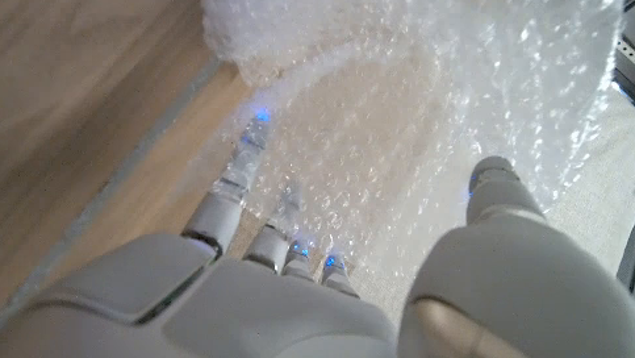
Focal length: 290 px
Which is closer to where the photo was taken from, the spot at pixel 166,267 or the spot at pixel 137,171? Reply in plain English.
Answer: The spot at pixel 166,267 is closer.
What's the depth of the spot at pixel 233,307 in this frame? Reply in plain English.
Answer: The spot at pixel 233,307 sits about 2.3 inches away.
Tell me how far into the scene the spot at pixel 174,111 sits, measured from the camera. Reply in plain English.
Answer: It's 8.9 inches away.
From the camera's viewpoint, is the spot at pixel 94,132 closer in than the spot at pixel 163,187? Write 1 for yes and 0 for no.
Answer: 1
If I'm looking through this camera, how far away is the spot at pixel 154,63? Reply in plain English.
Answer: 7.1 inches or so.
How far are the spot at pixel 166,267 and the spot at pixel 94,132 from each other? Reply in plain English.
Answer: ~5.5 inches
